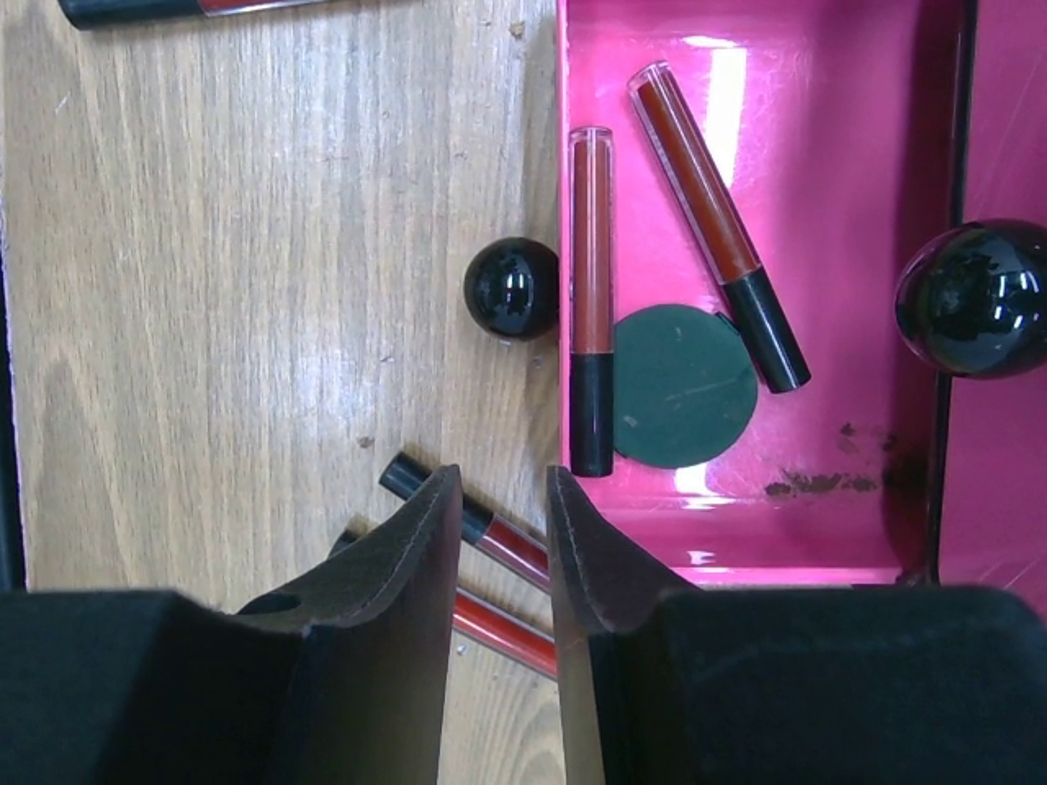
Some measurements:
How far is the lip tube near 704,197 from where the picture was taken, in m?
About 0.187 m.

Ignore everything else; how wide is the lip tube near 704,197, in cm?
About 1.4 cm.

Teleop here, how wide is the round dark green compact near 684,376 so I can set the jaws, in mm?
About 43 mm.

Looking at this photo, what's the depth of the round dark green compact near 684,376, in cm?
About 19.9 cm.

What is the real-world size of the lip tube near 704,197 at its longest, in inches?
About 4.1 in.

